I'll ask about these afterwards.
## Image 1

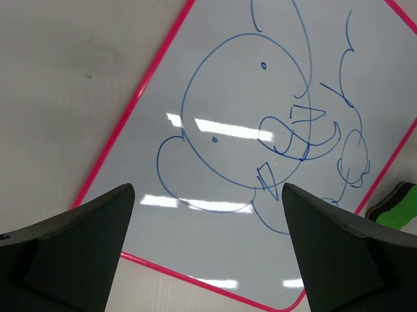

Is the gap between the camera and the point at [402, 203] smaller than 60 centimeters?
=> yes
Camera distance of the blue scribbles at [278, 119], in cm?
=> around 25.0 centimeters
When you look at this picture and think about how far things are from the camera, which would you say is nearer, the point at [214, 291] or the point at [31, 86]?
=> the point at [31, 86]
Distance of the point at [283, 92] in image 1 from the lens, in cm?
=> around 24.5 centimeters
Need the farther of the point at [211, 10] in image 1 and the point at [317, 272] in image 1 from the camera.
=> the point at [211, 10] in image 1
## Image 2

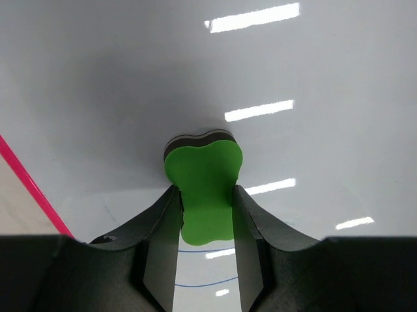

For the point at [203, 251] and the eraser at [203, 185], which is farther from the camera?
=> the point at [203, 251]
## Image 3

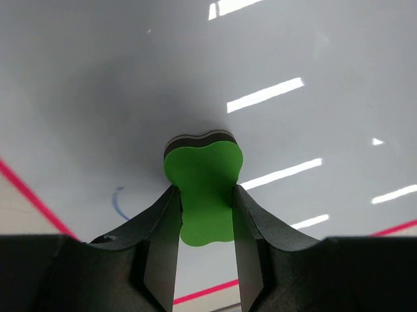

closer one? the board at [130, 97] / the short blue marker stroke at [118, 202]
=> the board
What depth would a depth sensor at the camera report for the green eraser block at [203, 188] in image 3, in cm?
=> around 13.9 centimeters
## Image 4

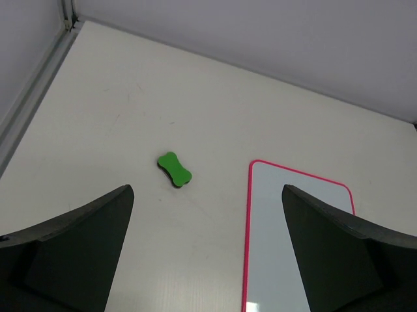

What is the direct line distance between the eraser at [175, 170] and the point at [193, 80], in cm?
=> around 27.0 centimeters
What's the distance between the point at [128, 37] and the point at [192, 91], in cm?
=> around 22.7 centimeters
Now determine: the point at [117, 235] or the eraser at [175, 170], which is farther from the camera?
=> the eraser at [175, 170]
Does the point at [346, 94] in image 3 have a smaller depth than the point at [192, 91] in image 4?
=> yes
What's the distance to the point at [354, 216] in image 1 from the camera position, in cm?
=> around 9.5 centimeters
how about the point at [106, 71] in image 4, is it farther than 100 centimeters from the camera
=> no
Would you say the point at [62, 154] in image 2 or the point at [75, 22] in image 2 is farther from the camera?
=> the point at [62, 154] in image 2
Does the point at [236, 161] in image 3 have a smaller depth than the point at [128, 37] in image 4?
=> yes
